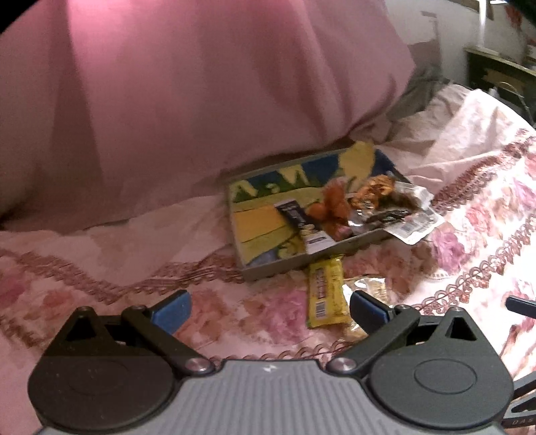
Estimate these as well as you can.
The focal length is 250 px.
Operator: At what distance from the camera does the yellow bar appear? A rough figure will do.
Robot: 34 cm
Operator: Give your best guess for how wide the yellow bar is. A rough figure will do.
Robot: 5 cm
